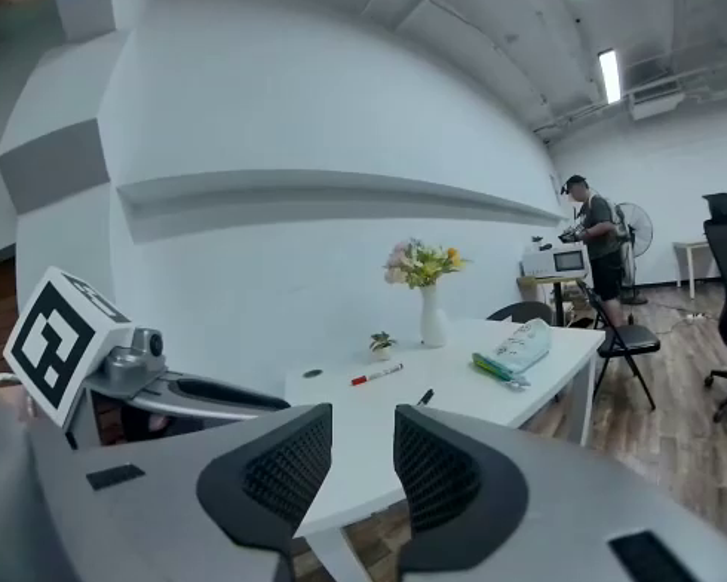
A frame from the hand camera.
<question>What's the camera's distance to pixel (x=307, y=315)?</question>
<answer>0.886 m</answer>
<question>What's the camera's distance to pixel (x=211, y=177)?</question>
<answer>0.629 m</answer>
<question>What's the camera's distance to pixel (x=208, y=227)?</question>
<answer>0.723 m</answer>
